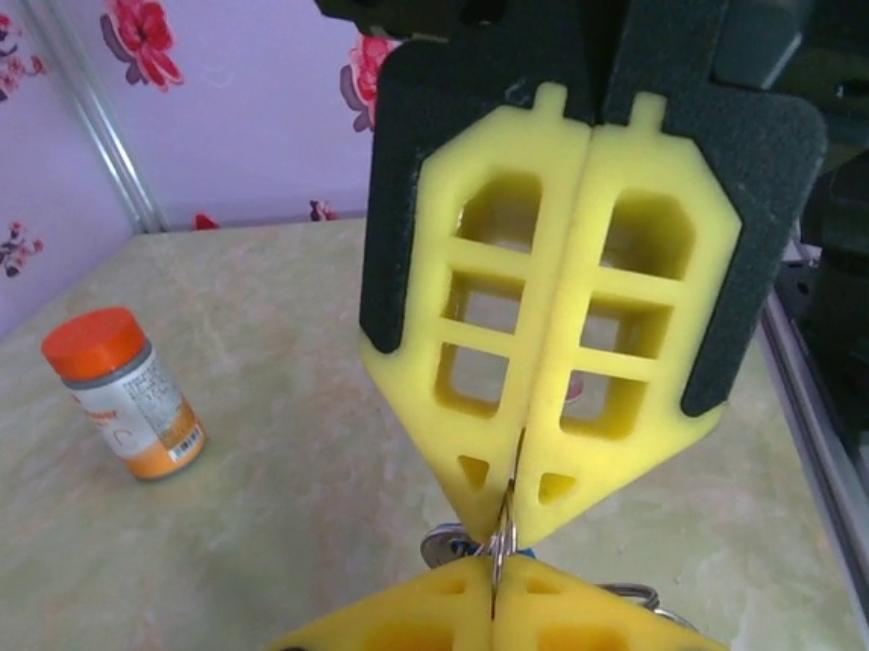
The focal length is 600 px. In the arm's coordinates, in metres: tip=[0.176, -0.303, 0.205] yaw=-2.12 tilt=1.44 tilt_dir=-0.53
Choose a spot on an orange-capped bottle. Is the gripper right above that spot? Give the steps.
Orange-capped bottle: pixel (128, 395)
Where the gripper would land: (492, 550)
Gap right in the picture: about -0.244 m
Gap up in the picture: about 0.212 m
Picture right, in the arm's axes = (cos(yaw), sin(yaw)) = (cos(-2.12), sin(-2.12)) = (-0.522, -0.853)
Picture up, in the arm's axes = (-sin(yaw), cos(yaw)) = (0.853, -0.522)
Move = gap right * picture right + gap up * picture up = -0.244 * (-0.522, -0.853) + 0.212 * (0.853, -0.522) = (0.308, 0.097) m
Goal = tip + move = (0.176, -0.303) + (0.308, 0.097) = (0.484, -0.206) m
Length of the move = sqrt(0.308^2 + 0.097^2) = 0.323 m
Lined up (within 0.02 m)? 0.323 >= 0.02, so no
